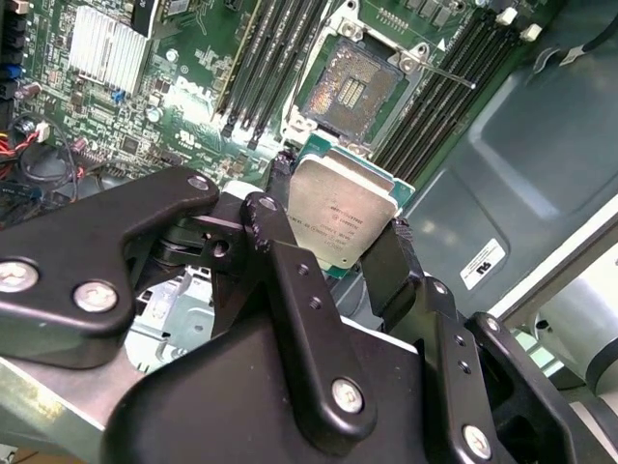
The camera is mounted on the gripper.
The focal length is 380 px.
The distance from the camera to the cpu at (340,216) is 15 centimetres.
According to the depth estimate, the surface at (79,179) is 30 centimetres from the camera.
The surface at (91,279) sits 6 centimetres from the camera.
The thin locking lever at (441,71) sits 26 centimetres from the camera.
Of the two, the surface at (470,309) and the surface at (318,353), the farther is the surface at (470,309).
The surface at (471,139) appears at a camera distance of 28 centimetres.
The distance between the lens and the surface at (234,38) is 25 centimetres.
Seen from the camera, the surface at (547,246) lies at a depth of 18 centimetres.
